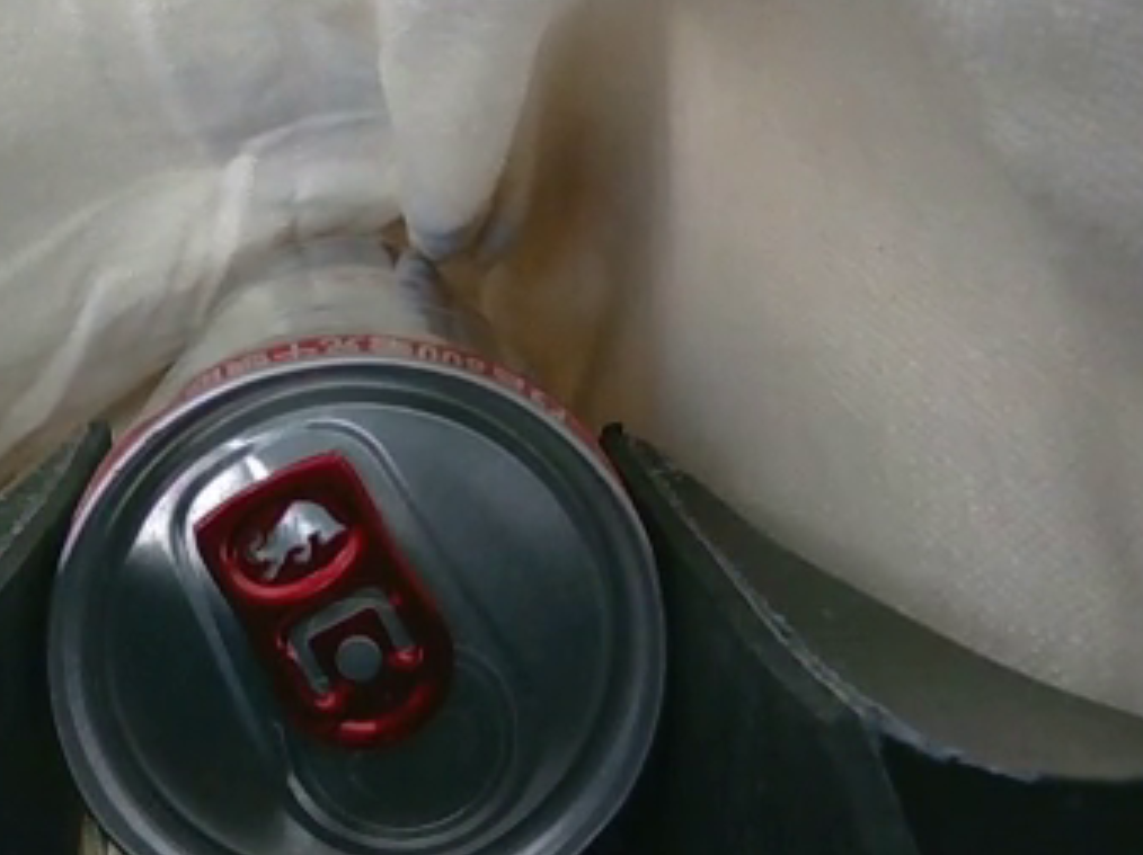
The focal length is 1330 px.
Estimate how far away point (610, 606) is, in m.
0.108
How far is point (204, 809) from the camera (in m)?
0.105
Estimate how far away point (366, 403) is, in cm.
10.6
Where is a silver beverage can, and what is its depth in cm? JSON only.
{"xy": [356, 603], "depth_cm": 10.6}
